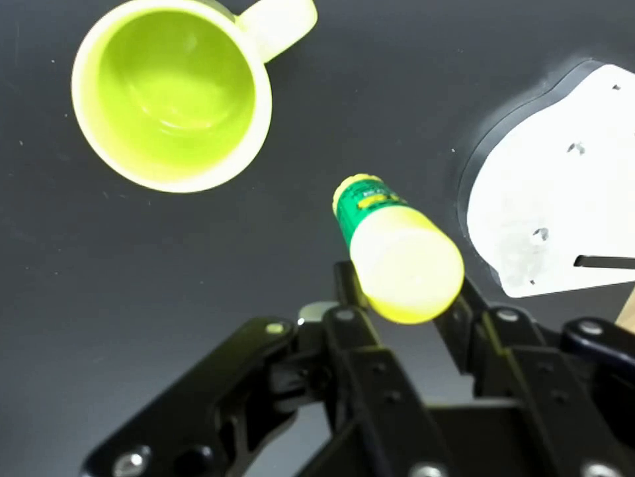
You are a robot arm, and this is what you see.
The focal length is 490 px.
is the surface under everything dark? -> yes, the surface is dark grey.
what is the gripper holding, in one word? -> glue
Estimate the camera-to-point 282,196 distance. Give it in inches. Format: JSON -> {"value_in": 14.1}
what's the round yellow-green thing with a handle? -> a mug
